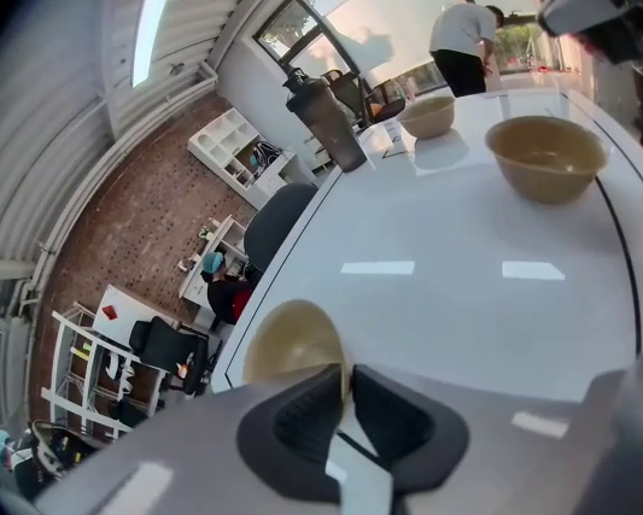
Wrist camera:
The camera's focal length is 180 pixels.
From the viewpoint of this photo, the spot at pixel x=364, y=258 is 20.7 cm away.
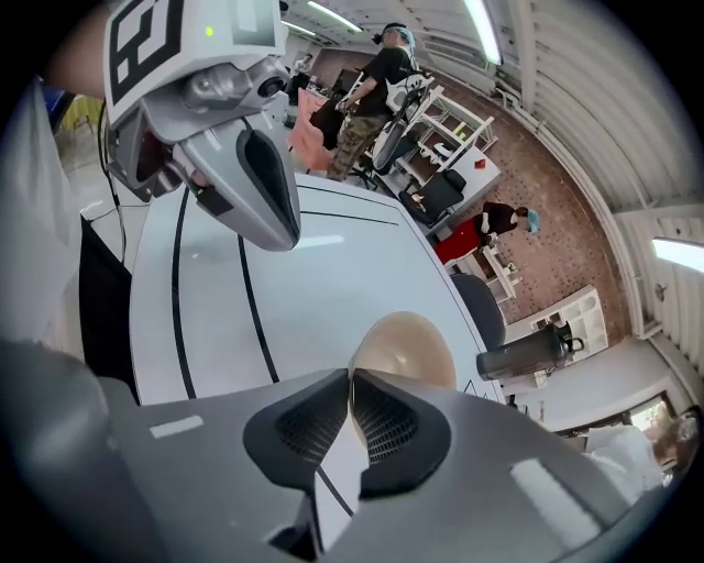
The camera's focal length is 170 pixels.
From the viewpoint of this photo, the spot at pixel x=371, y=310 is 23.1 cm away.
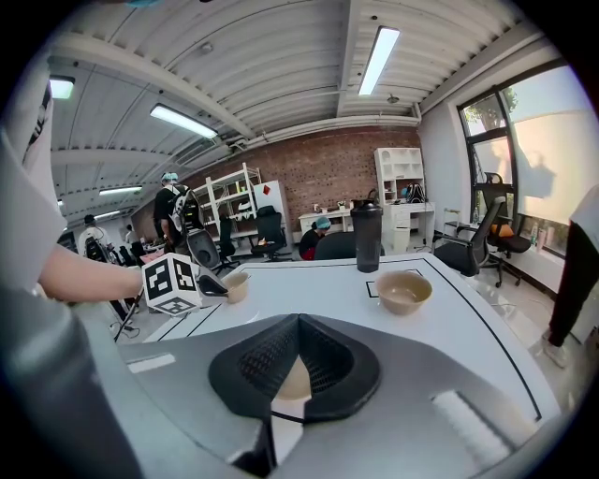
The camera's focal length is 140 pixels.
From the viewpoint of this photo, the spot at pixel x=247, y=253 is 326.5 cm away.
